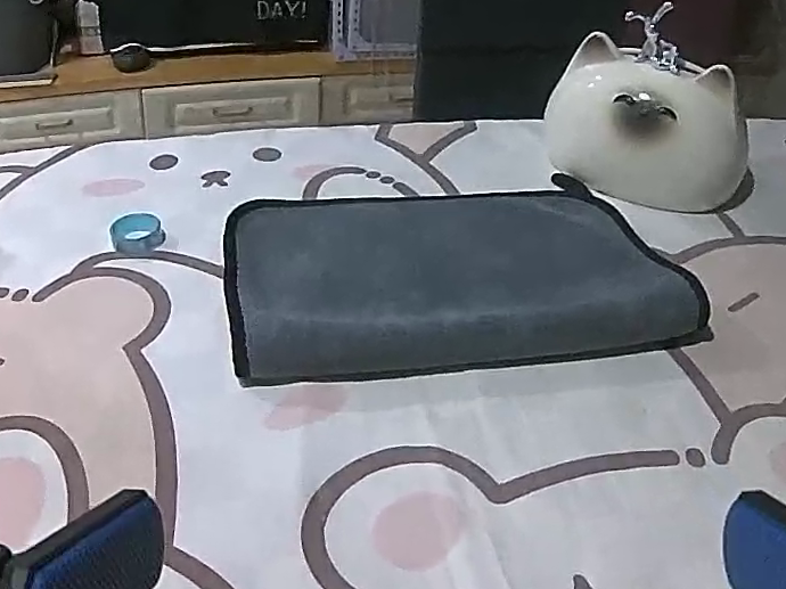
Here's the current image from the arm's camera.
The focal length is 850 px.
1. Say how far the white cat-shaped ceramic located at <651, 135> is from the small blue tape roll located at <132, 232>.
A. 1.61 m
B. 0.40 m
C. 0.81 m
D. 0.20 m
B
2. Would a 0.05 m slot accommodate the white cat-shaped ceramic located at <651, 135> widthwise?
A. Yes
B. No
B
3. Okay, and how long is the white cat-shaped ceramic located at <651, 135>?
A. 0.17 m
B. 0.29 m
A
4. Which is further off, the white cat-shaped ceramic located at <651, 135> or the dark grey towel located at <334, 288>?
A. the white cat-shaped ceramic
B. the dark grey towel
A
